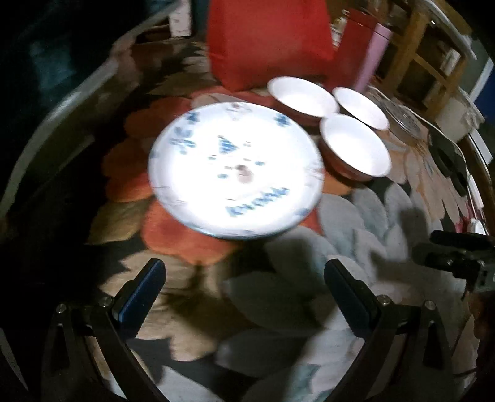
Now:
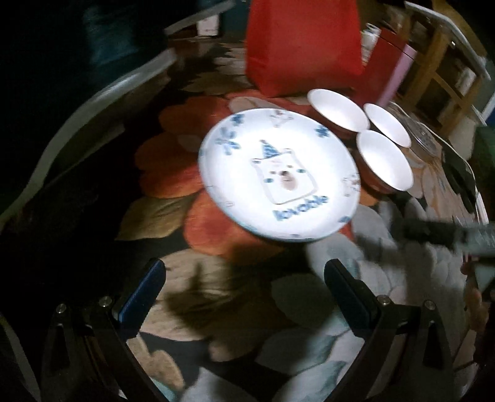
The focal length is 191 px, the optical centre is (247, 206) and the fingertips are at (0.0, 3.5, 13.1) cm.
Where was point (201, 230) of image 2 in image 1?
[158, 231]
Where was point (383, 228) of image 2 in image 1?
[357, 218]
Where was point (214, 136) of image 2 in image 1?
[169, 137]
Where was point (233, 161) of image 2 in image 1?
[188, 159]
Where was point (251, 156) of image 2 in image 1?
[207, 153]
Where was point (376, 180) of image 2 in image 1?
[345, 166]
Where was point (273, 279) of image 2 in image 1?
[230, 278]
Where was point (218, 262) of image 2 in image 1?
[174, 262]
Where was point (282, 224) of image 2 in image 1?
[236, 221]
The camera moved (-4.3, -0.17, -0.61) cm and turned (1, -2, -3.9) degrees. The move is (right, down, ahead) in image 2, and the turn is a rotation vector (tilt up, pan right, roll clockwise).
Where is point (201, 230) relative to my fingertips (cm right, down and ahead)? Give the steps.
Same point in image 1: (158, 231)
Lens distortion: too large to triangulate
Estimated depth ≈ 20.0 cm
Right of the camera = (x - centre x) × depth / focal length = (201 - 247) × 20.0 / 191 = -4.8 cm
Down from the camera = (y - centre y) × depth / focal length = (230 - 206) × 20.0 / 191 = 2.5 cm
Offset = (right, down, depth) - fingertips = (-4.8, 2.5, 20.0) - (0.0, 3.5, 13.1) = (-4.8, -1.0, 6.9) cm
Between the fingers? no
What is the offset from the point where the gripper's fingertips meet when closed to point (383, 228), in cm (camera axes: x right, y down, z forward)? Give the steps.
Same point in image 1: (357, 218)
Lens distortion: too large to triangulate
Estimated depth ≈ 22.2 cm
Right of the camera ≈ 19.5 cm
Down from the camera ≈ 3.1 cm
Offset = (right, down, depth) - fingertips = (19.5, 3.1, 22.2) - (0.0, 3.5, 13.1) = (19.5, -0.4, 9.1) cm
Between the fingers? no
